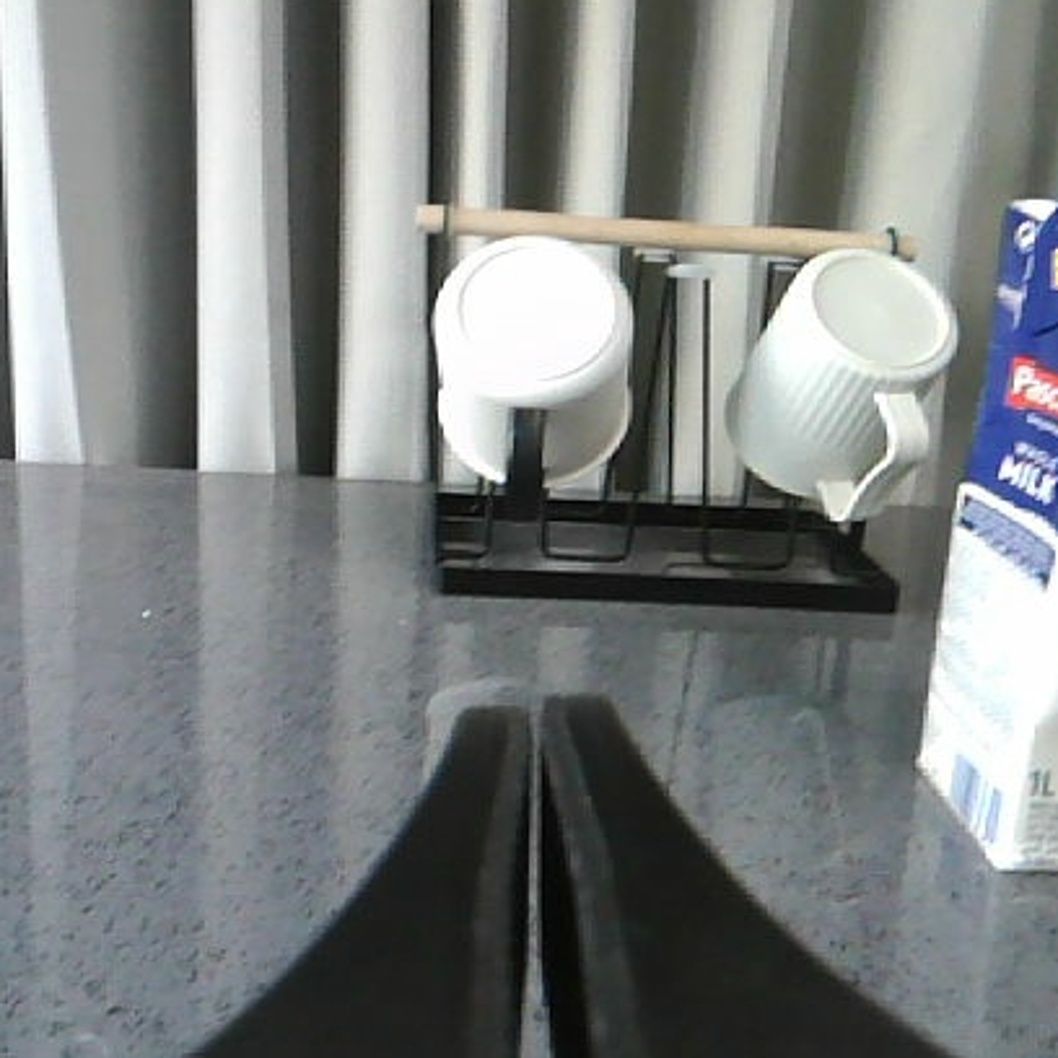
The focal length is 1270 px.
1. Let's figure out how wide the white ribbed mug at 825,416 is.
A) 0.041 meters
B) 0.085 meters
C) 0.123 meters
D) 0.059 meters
B
